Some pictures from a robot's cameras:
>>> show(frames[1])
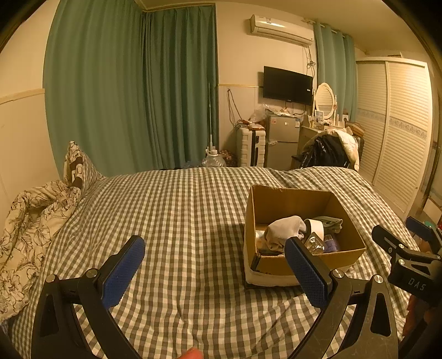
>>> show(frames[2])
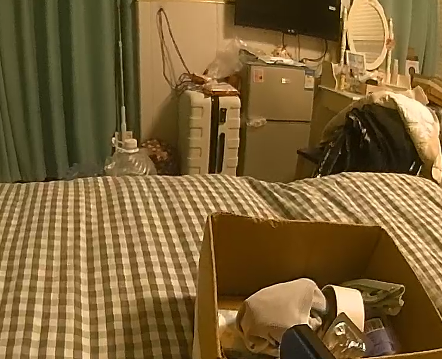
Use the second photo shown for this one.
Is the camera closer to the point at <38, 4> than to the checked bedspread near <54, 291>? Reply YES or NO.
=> NO
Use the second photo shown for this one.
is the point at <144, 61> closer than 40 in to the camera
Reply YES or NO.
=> NO
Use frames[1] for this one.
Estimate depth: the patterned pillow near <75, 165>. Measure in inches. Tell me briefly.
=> It's 17.3 in away.
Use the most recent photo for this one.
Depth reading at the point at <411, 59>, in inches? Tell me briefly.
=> Depth: 95.5 in.
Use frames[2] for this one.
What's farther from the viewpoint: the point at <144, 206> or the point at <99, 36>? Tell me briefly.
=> It would be the point at <99, 36>.
